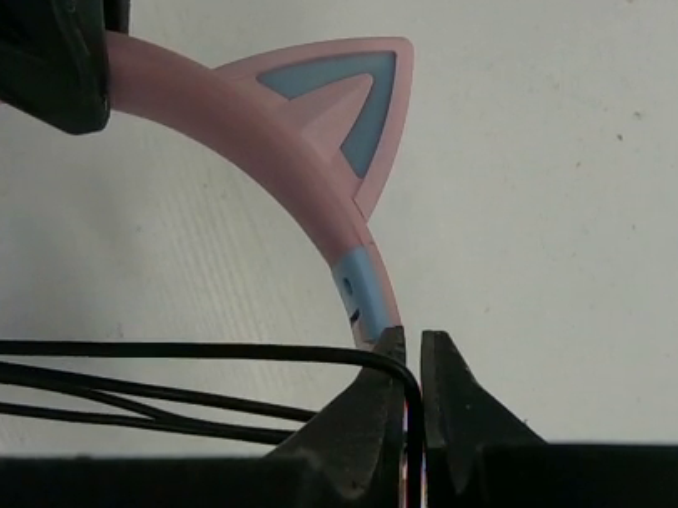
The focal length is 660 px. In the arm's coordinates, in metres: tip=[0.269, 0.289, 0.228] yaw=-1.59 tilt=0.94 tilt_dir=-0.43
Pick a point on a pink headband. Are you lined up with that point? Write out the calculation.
Pink headband: at (306, 117)
Where the gripper would land if it went straight down: (202, 277)
Gap right in the image: about -0.016 m, ignoring height (the point only appears right of the landing spot because of the viewpoint)
Gap up in the image: about 0.052 m
Image right, in the arm's axes = (cos(yaw), sin(yaw)) = (cos(-1.59), sin(-1.59)) = (-0.019, -1.000)
Image up, in the arm's axes = (-sin(yaw), cos(yaw)) = (1.000, -0.019)
Move = gap right * image right + gap up * image up = -0.016 * (-0.019, -1.000) + 0.052 * (1.000, -0.019) = (0.052, 0.015) m
Goal = tip + move = (0.269, 0.289) + (0.052, 0.015) = (0.321, 0.304) m
Distance to move = sqrt(0.052^2 + 0.015^2) = 0.054 m
Lined up (within 0.02 m)? 0.054 >= 0.02, so no
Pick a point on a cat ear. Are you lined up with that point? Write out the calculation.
Cat ear: at (339, 92)
Where the gripper would land if it went straight down: (202, 277)
Gap right in the image: about -0.007 m, ignoring height (the point only appears right of the landing spot because of the viewpoint)
Gap up in the image: about 0.059 m
Image right, in the arm's axes = (cos(yaw), sin(yaw)) = (cos(-1.59), sin(-1.59)) = (-0.019, -1.000)
Image up, in the arm's axes = (-sin(yaw), cos(yaw)) = (1.000, -0.019)
Move = gap right * image right + gap up * image up = -0.007 * (-0.019, -1.000) + 0.059 * (1.000, -0.019) = (0.059, 0.006) m
Goal = tip + move = (0.269, 0.289) + (0.059, 0.006) = (0.328, 0.295) m
Distance to move = sqrt(0.059^2 + 0.006^2) = 0.059 m
Lined up (within 0.02 m)? 0.059 >= 0.02, so no
